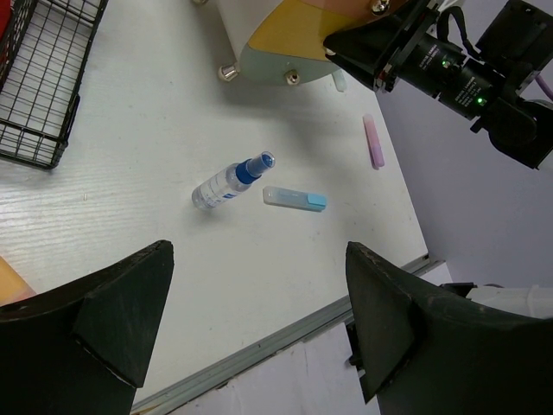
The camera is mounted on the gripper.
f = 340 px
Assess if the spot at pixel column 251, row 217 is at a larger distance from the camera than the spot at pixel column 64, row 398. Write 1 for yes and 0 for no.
1
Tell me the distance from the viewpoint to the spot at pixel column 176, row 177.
40.3 cm
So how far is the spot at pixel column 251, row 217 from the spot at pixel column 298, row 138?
18.0 cm
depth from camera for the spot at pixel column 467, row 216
72.2 cm
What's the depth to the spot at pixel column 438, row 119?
73.6 cm
